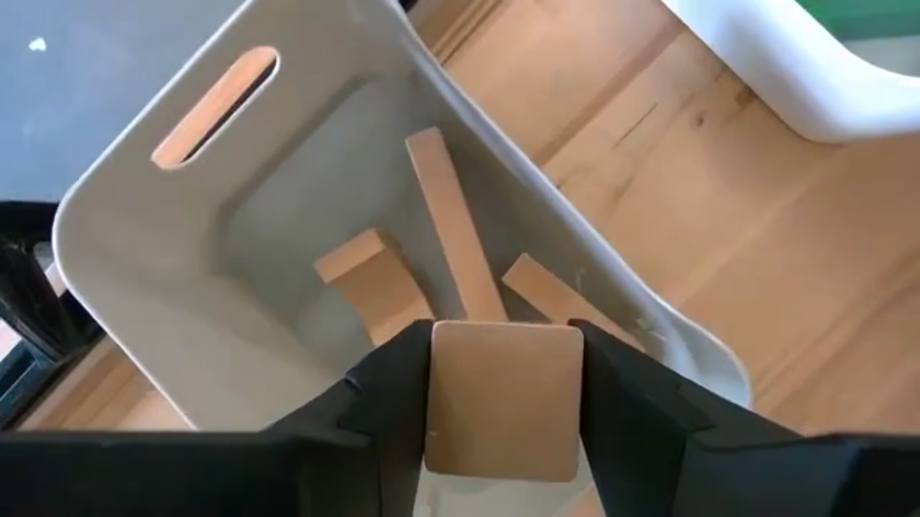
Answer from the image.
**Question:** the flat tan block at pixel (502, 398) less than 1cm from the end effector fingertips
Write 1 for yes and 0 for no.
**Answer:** 0

